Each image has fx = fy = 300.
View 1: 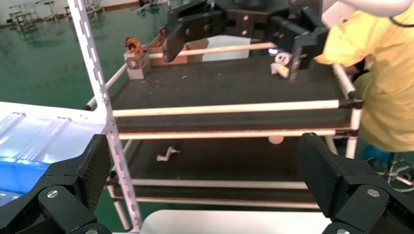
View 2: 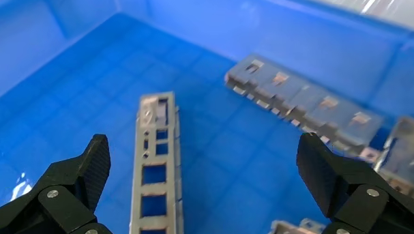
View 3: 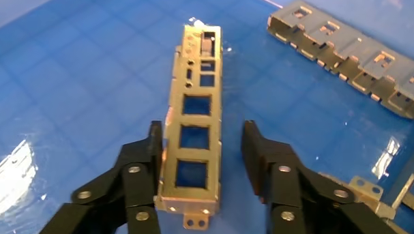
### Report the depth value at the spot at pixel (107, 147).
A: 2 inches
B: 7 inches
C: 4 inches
B

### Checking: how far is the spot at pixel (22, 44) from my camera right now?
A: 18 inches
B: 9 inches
B

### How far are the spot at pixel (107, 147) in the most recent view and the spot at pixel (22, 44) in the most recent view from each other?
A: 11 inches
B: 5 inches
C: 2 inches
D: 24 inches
B

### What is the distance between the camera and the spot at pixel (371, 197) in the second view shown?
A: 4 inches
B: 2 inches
A

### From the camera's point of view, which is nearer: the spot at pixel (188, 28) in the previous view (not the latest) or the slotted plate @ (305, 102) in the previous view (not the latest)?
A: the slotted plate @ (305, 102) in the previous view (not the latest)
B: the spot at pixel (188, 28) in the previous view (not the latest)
A

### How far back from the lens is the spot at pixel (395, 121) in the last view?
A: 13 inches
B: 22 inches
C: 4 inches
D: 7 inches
D

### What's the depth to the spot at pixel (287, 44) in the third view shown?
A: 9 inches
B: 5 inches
A

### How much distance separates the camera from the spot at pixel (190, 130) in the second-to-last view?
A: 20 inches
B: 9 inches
B

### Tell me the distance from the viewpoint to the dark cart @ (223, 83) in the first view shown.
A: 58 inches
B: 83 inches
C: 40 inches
A

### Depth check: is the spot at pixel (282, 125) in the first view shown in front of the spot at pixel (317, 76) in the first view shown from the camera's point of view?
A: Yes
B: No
A

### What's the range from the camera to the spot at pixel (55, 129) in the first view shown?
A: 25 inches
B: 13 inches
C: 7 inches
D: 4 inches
A

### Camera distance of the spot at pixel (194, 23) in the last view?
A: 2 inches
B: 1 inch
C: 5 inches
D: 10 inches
D

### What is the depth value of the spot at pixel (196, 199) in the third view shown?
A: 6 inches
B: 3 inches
A

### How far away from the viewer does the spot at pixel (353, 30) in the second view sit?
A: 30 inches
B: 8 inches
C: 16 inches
B

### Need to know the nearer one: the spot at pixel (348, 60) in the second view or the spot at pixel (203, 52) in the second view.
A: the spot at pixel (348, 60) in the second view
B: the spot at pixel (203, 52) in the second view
A

